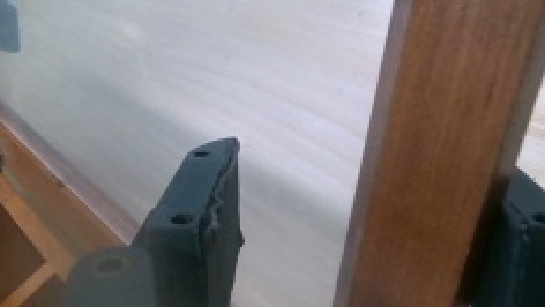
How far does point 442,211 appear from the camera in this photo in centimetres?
7.0

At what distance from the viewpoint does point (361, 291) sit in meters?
0.081

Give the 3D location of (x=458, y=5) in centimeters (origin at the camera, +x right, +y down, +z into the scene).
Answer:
(2.4, -1.9, 6.3)

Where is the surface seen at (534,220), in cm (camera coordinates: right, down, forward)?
(3.6, 0.9, 6.8)

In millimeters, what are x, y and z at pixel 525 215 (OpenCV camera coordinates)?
(35, 9, 67)

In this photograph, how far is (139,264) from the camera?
6.5 centimetres

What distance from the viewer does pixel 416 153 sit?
7.0cm

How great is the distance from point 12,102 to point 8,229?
0.188ft

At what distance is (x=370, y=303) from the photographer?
0.263 ft

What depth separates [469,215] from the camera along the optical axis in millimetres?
67

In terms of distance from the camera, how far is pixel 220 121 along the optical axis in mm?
113

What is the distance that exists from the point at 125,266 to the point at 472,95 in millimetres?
50

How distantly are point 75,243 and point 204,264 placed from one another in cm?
12.2

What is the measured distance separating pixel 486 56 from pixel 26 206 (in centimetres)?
18.7

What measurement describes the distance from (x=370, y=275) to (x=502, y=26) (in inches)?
1.64

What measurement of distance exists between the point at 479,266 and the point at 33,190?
181 millimetres

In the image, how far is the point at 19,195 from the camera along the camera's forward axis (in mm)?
206

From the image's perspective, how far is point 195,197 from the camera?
0.252 ft
